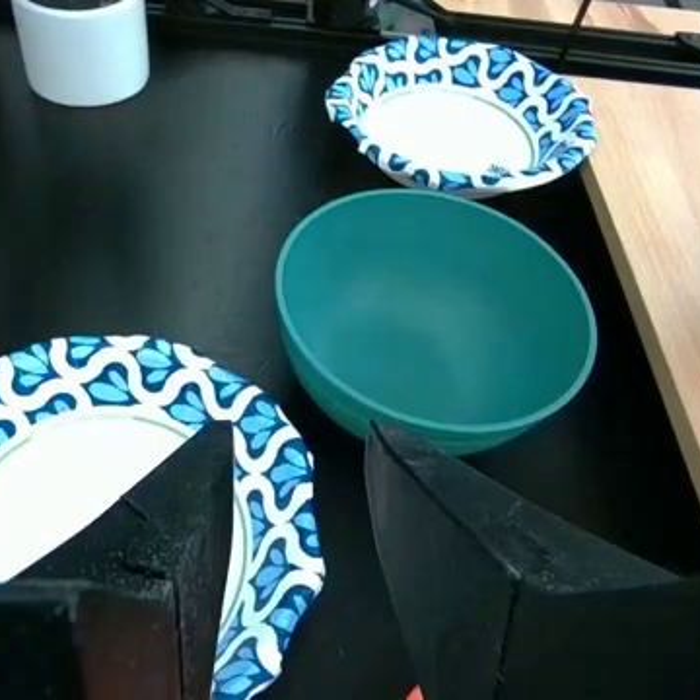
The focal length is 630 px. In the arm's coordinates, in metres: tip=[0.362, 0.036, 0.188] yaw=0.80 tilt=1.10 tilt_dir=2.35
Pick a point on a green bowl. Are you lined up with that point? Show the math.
Green bowl: pixel (438, 319)
Going straight down, the gripper lands at: (275, 683)
Gap right in the picture ≈ 0.096 m
Gap up in the picture ≈ 0.194 m
Picture right, in the arm's axes = (cos(yaw), sin(yaw)) = (cos(0.80), sin(0.80)) = (0.697, 0.717)
Picture up, in the arm's axes = (-sin(yaw), cos(yaw)) = (-0.717, 0.697)
Move = gap right × picture right + gap up × picture up = 0.096 × (0.697, 0.717) + 0.194 × (-0.717, 0.697) = (-0.072, 0.204) m
Target = tip + move = (0.362, 0.036) + (-0.072, 0.204) = (0.290, 0.240) m
Length of the move = √((-0.072)² + 0.204²) = 0.216 m
Lined up (within 0.02 m)? 0.216 ≥ 0.02, so no
